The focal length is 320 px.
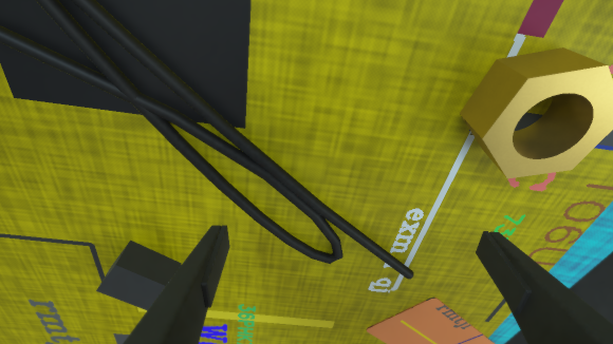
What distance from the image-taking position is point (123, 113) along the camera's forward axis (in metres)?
0.126

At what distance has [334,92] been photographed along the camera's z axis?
0.396ft

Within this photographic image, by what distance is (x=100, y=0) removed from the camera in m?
0.103

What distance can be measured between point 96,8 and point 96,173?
0.073 metres

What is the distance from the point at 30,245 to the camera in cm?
17.1

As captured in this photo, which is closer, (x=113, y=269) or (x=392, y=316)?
(x=113, y=269)

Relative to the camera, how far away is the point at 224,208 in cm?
15.5

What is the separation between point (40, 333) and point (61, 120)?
0.184 m

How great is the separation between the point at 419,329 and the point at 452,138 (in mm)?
147

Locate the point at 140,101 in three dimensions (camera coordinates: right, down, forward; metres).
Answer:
(-0.061, -0.026, 0.118)

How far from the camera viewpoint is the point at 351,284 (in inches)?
7.45

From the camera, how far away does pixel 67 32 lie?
10.4 cm

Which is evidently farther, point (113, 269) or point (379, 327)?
point (379, 327)

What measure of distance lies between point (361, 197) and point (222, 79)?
0.264 feet

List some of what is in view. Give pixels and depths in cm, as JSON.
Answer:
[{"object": "block", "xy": [138, 275], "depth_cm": 16.0}, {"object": "card", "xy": [431, 332], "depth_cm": 21.8}, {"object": "nut", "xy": [560, 121], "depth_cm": 11.8}]

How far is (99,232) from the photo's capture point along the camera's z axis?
16.5cm

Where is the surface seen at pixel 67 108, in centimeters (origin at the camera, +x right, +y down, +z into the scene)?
(-9.4, -2.5, 12.5)

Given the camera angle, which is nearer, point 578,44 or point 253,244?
point 578,44
